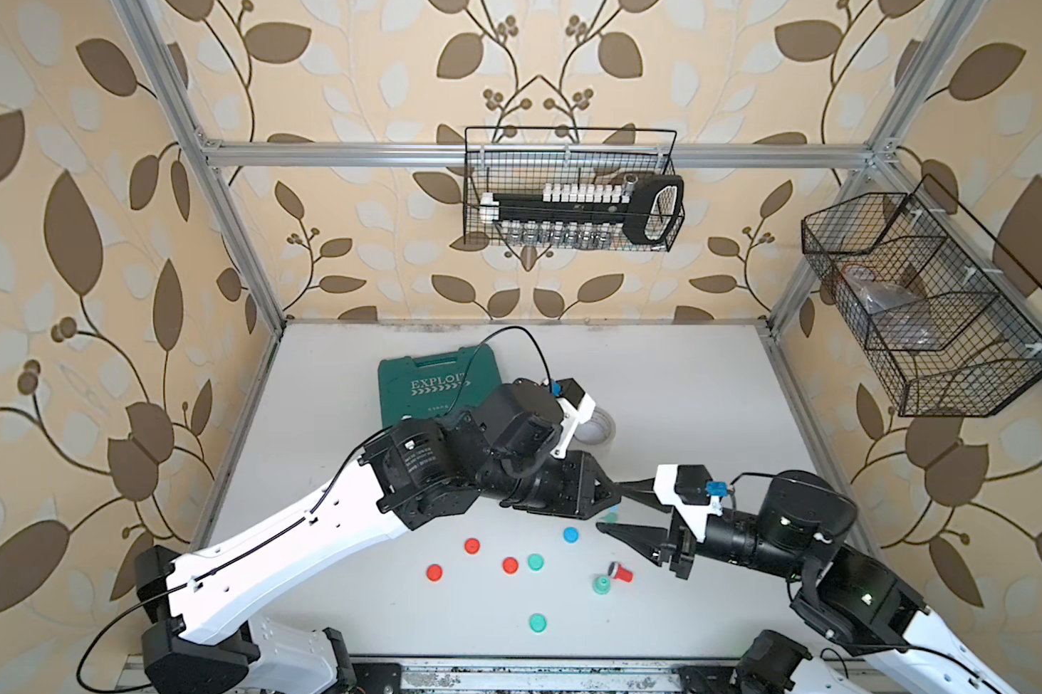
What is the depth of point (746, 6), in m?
0.775
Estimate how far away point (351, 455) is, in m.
0.438
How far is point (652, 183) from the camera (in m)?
0.818
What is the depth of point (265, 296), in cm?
118.8
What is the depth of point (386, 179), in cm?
98.3
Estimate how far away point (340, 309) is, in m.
1.246
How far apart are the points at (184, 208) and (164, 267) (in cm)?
13.2
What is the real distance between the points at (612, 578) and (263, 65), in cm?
99.8
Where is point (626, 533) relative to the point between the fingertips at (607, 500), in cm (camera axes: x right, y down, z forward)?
1.5, 3.0, -2.7
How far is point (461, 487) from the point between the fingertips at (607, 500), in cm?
23.4
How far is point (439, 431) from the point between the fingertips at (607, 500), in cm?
24.1
